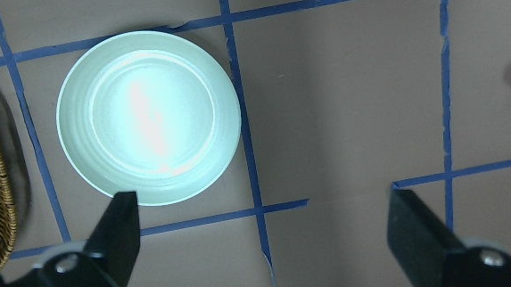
### to reach the plate at (149, 122) do the jaws go right?
no

### How far in the gripper's pointing direction does the plate at (149, 122) lie beyond the fingertips?
I'd say 30.4 centimetres.

